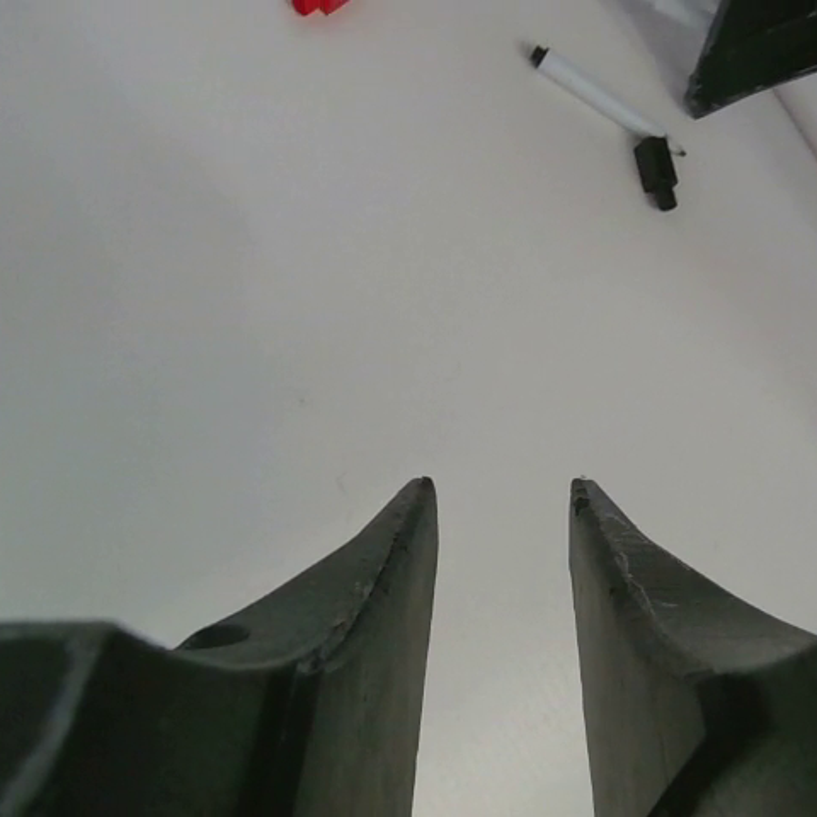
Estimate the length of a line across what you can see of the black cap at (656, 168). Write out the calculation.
Actual size: about 3.5 cm
Edges: (648, 136), (666, 209)
Apparent size = sqrt((666 - 648)^2 + (209 - 136)^2) = 75 px
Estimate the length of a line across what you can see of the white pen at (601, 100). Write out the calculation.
Actual size: about 8.5 cm
Edges: (533, 52), (681, 156)
Apparent size = sqrt((681 - 533)^2 + (156 - 52)^2) = 181 px
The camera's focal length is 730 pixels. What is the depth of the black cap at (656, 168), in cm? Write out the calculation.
Depth = focal length * actual size / apparent size = 730 * 3.5 / 75 = 34.1 cm
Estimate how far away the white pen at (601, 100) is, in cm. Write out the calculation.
Depth = focal length * actual size / apparent size = 730 * 8.5 / 181 = 34.3 cm
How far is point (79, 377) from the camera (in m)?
0.228
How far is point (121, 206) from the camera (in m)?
0.245
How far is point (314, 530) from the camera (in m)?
0.247
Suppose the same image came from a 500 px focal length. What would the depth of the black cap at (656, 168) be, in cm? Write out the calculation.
Depth = focal length * actual size / apparent size = 500 * 3.5 / 75 = 23.3 cm
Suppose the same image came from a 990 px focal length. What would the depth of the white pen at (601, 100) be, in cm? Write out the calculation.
Depth = focal length * actual size / apparent size = 990 * 8.5 / 181 = 46.5 cm
